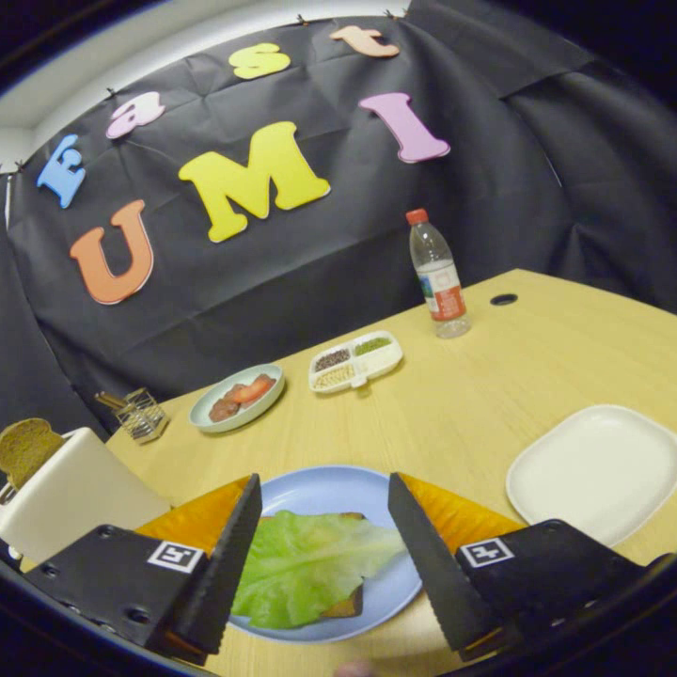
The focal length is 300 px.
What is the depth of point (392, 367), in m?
0.454
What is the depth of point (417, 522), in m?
0.095
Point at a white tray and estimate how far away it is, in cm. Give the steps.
Position in the image: (375, 363)
Edges: (307, 379), (399, 347)
Span in pixels = √((399 − 307)² + (379 − 347)²) = 97 px
Real span ≈ 16.9 cm
Depth = focal length × real span ÷ span in pixels = 300 × 16.9 ÷ 97 = 52.3 cm
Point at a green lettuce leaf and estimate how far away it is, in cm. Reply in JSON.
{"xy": [317, 551], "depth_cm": 17.2}
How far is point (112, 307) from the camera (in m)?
0.737
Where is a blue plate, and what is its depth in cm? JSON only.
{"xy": [321, 490], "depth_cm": 25.7}
